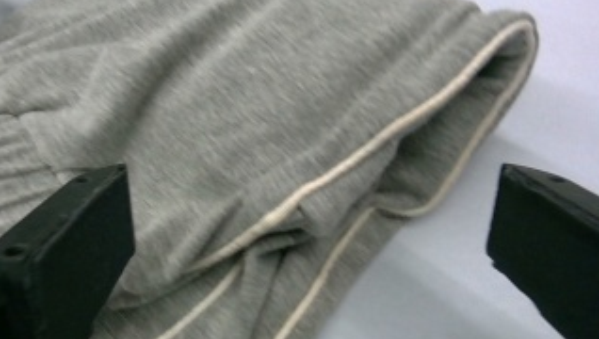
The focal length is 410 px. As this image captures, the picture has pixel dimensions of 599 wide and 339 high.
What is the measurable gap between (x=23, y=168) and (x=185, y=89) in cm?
5.4

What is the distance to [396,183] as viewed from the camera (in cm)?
14.6

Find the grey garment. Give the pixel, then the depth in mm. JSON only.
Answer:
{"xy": [234, 117], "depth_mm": 127}

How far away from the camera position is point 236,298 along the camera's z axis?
0.130 meters

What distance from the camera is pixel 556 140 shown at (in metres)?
0.152

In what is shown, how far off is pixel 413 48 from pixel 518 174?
5.5 centimetres

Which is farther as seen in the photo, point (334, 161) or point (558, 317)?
point (334, 161)

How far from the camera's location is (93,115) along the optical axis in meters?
0.124

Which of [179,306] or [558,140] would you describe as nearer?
[179,306]

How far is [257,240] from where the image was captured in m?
0.125

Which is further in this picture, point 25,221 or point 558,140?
point 558,140

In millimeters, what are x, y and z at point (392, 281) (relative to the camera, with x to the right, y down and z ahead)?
(29, 35, 132)

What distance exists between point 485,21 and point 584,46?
8.1 cm

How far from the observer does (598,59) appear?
0.170 m

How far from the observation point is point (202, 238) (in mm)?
120

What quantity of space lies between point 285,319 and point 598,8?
18.7 centimetres

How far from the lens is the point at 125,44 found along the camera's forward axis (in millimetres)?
140

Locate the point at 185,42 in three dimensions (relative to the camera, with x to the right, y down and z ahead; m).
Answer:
(-0.039, -0.043, 0.136)
